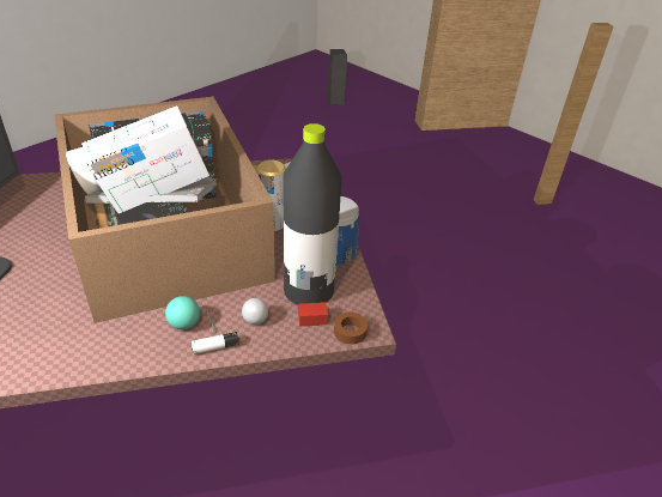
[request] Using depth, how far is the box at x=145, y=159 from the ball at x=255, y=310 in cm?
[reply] about 29.4 cm
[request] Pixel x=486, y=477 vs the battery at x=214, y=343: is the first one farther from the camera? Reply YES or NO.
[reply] YES
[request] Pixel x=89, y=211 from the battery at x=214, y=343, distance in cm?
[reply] about 45.7 cm
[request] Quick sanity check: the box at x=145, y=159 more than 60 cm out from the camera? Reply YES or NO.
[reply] YES
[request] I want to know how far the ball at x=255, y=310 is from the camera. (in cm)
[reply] about 92.5 cm
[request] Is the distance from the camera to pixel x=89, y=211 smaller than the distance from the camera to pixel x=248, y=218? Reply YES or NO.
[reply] NO
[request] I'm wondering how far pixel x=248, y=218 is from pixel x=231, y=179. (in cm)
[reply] about 23.7 cm
